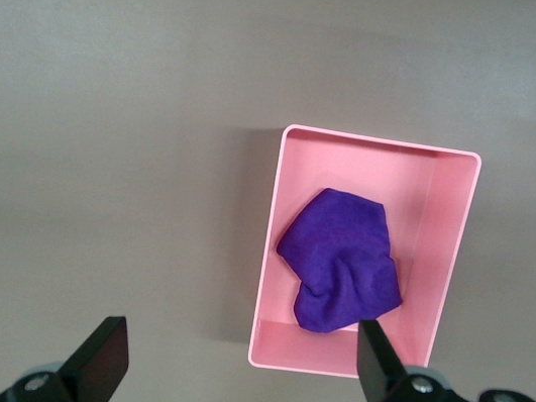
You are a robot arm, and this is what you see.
How far to go forward till I'm level with the purple cloth @ [334, 244] (centimetres)? Digits only.
39
State whether the purple cloth @ [334, 244] appears left or right of the gripper.
right
